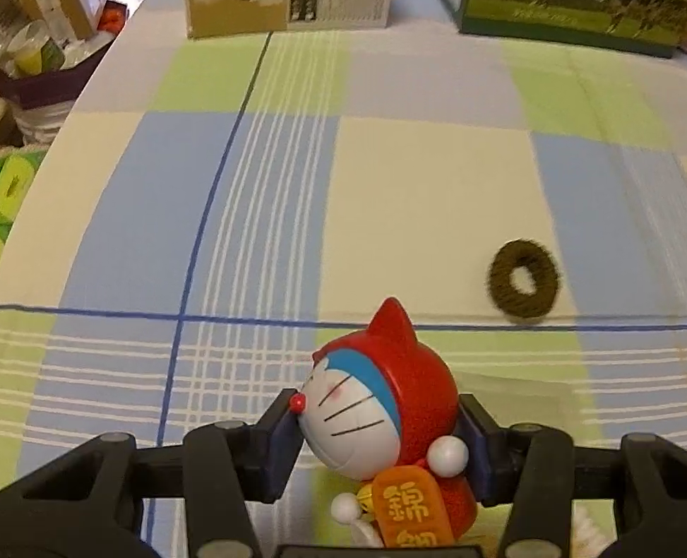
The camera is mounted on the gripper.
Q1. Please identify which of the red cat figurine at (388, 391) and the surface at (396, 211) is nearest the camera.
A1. red cat figurine at (388, 391)

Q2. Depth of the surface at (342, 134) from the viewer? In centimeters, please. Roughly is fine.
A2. 36

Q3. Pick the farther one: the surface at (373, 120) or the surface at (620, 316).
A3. surface at (373, 120)

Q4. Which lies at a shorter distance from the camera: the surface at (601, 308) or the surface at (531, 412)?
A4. surface at (531, 412)

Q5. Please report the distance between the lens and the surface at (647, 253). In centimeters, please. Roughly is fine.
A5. 31

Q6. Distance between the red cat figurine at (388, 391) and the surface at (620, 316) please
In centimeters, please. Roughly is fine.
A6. 22

